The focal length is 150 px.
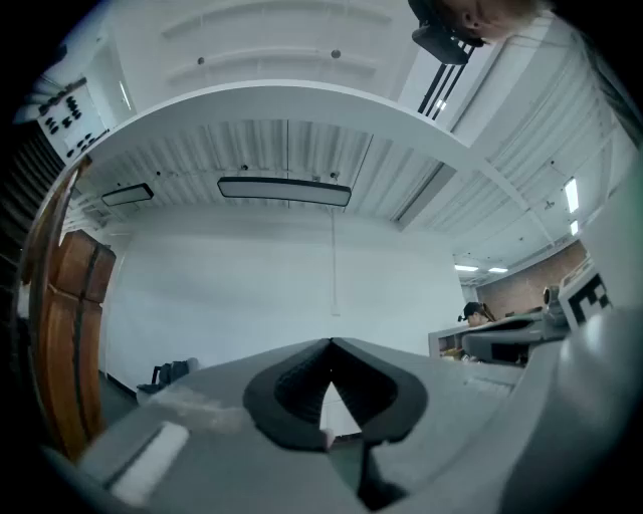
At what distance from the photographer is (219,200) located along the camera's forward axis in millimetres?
1691

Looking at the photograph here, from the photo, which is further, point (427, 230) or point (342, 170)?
point (427, 230)

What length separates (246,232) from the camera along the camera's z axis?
163.3cm

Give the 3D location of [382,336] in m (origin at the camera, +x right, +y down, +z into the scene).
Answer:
(0.573, 0.786, 1.380)

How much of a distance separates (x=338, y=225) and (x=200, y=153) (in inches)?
68.04

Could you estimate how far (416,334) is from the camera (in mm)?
1434

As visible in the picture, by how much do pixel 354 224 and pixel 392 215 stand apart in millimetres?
584

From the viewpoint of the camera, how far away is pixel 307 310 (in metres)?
1.39

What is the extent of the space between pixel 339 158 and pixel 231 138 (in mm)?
1004

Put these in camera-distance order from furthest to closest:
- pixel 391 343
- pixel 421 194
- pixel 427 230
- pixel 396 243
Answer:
pixel 427 230 > pixel 396 243 > pixel 421 194 > pixel 391 343

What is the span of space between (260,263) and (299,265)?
1.351 ft

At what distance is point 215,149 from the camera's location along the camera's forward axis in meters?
1.07

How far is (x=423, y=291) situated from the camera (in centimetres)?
167.0

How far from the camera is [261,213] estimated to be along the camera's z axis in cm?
177.3

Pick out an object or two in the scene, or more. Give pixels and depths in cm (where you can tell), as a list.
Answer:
- white wall [270,292]: 140.3 cm
- wooden panel [69,331]

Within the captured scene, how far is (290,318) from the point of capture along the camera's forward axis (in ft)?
4.37

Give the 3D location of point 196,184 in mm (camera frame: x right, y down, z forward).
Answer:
(-1550, -904, 1393)

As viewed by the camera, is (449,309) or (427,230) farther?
(427,230)
